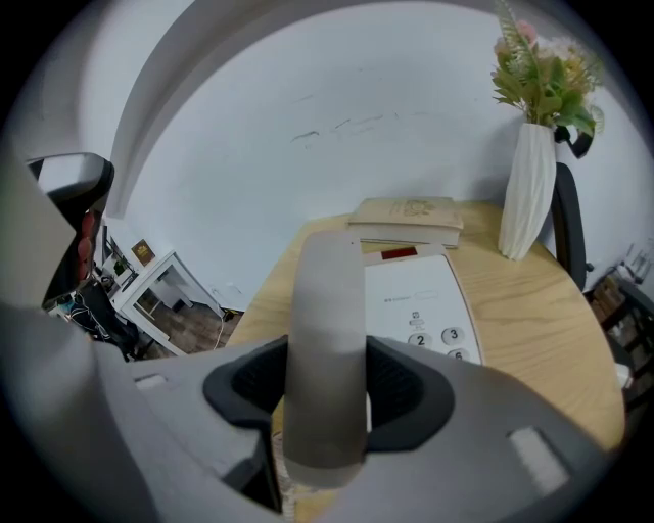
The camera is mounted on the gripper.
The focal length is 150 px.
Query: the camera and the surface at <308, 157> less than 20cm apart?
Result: nope
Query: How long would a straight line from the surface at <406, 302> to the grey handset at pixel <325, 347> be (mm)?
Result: 95mm
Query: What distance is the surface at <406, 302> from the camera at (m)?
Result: 0.131m
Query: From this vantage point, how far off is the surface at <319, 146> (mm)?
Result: 372mm
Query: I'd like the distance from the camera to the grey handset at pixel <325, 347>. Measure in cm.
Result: 7.2cm
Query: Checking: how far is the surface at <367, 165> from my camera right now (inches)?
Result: 14.9in
